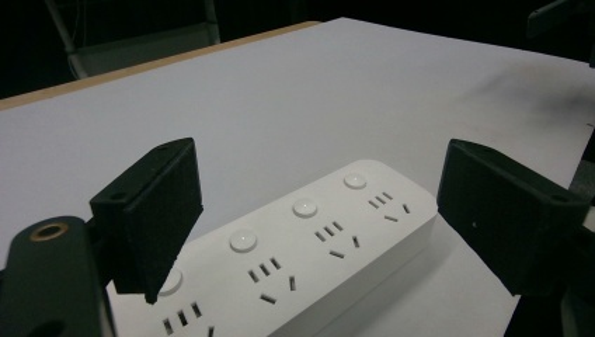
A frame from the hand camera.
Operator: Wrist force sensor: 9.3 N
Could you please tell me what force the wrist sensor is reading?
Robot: 9.3 N
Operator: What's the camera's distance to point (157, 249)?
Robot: 7.9 cm
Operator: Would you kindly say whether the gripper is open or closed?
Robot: The gripper is open, with a wide gap between its two dark jaws.
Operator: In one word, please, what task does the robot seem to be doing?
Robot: Grasping
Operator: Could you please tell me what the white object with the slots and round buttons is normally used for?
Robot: It is normally used to supply electricity to several plugged-in devices at once.
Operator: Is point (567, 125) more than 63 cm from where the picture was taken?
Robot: No
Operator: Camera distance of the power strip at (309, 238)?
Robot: 16.9 cm
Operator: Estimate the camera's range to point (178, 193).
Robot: 9.0 cm
